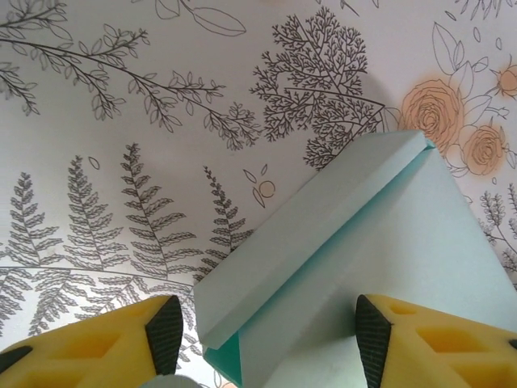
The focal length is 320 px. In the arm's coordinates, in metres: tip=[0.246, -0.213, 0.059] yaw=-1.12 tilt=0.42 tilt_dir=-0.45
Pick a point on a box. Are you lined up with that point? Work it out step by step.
Box: at (339, 267)
Where the gripper would land: (260, 299)
Error right in the image ≈ 0.024 m
Error up in the image ≈ 0.010 m
Image right, in the arm's axes = (cos(yaw), sin(yaw)) = (cos(-1.12), sin(-1.12)) = (0.436, -0.900)
Image up, in the arm's axes = (-sin(yaw), cos(yaw)) = (0.900, 0.436)
Move = error right × image right + error up × image up = 0.024 × (0.436, -0.900) + 0.010 × (0.900, 0.436) = (0.019, -0.017) m
New position = tip + move = (0.246, -0.213) + (0.019, -0.017) = (0.265, -0.230) m
Length of the move = √(0.019² + (-0.017)²) = 0.025 m
Lined up (within 0.02 m)? 0.025 ≥ 0.02, so no
